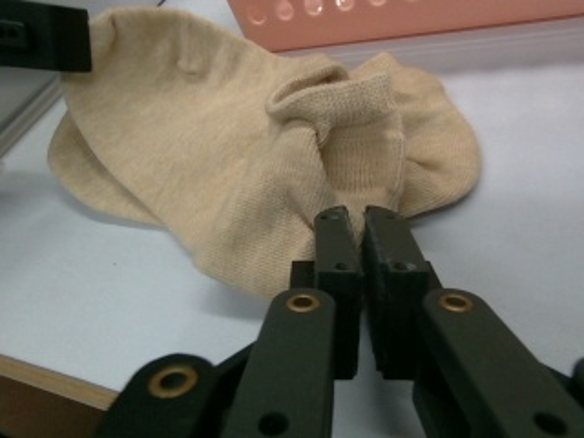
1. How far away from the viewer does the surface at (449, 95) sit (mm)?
148 millimetres
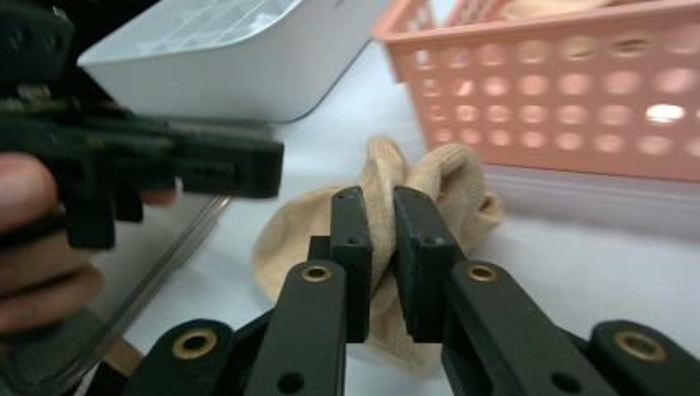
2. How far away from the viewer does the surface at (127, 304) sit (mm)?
219 millimetres
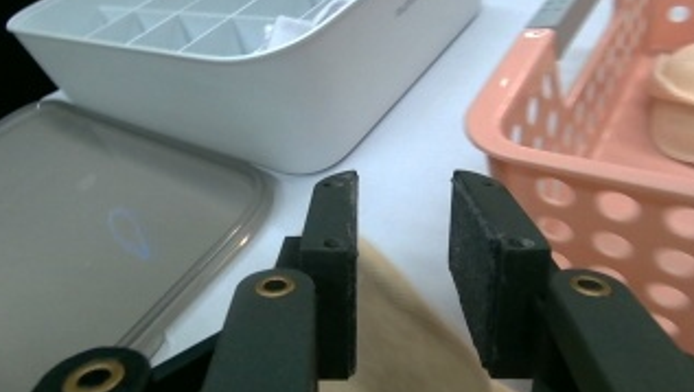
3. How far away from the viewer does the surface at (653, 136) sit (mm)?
209 millimetres
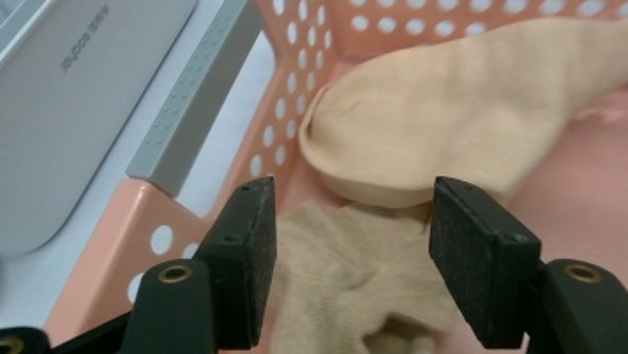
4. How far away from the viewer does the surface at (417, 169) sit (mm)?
153 millimetres
